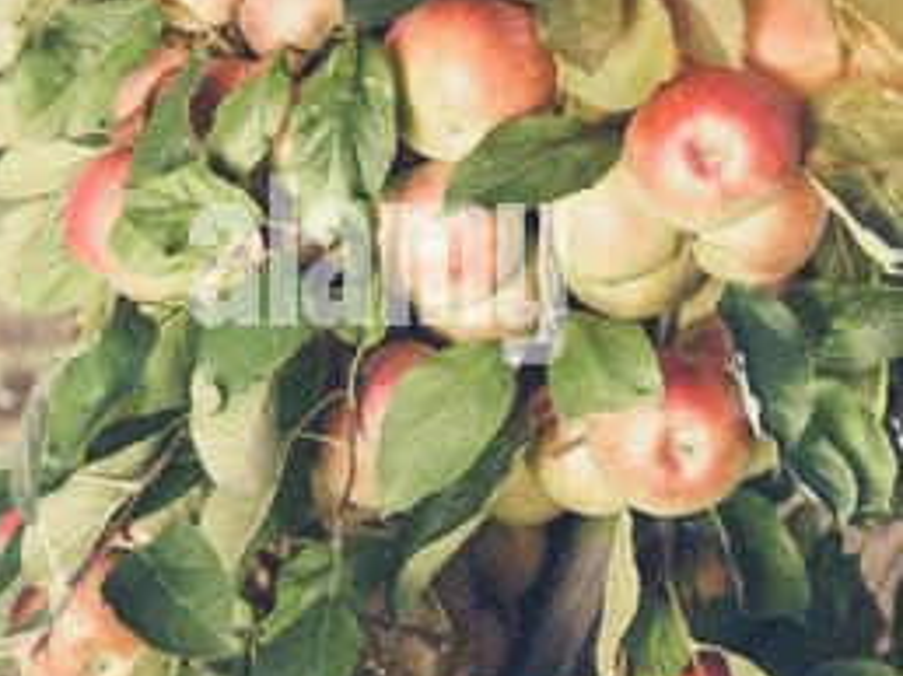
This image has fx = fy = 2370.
Q: Please tell me how long the ripe apple at (x=369, y=432) is.
A: 7.8 centimeters
Q: Depth of the ripe apple at (x=369, y=432) from the viewer?
A: 94.6 centimeters
